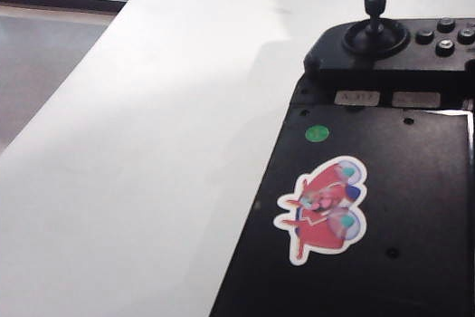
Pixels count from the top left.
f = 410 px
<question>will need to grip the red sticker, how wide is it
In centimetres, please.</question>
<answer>3.5 centimetres.</answer>
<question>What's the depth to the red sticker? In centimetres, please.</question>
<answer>15.2 centimetres.</answer>
